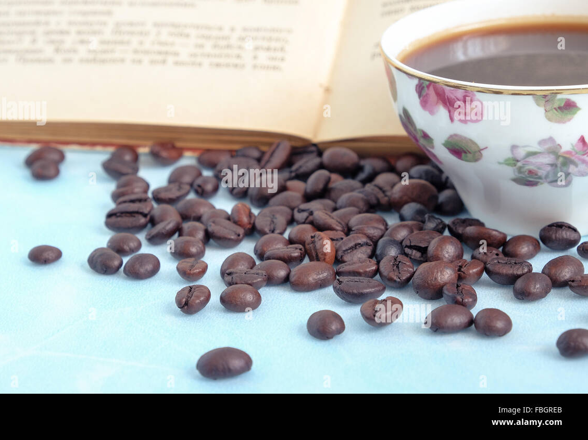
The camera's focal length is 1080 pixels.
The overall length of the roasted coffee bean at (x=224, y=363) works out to 1.2 centimeters.
